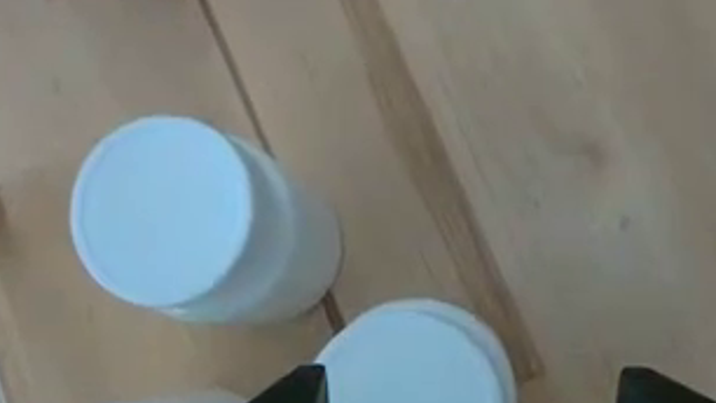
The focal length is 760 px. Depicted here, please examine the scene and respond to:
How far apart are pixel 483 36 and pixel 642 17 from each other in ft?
0.138

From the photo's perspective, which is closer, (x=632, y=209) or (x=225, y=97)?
(x=632, y=209)

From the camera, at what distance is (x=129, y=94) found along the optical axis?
0.222 m

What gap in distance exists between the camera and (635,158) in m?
0.195

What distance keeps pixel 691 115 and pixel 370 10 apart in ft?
0.296

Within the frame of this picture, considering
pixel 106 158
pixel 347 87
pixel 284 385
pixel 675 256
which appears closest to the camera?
pixel 284 385

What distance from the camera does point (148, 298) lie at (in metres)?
0.139

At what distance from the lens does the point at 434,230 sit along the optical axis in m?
0.201

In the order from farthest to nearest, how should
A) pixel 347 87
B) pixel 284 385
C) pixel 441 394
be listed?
1. pixel 347 87
2. pixel 441 394
3. pixel 284 385

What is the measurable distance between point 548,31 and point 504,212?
0.164ft

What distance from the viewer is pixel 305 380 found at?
0.100 meters

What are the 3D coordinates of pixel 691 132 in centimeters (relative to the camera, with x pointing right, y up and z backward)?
(8.7, 1.8, -19.3)

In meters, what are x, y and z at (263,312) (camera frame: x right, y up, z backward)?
(-0.022, -0.026, -0.175)

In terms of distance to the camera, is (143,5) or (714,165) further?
(143,5)

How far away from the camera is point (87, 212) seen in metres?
0.144

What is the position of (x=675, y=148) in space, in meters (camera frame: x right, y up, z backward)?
(0.082, 0.014, -0.193)

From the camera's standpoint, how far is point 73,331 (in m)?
0.215

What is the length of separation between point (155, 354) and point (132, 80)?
78 mm

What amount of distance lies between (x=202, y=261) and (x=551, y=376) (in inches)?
3.91

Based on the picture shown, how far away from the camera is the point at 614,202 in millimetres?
194

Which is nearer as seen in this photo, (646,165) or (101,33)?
(646,165)

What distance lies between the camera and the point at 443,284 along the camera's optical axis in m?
0.198
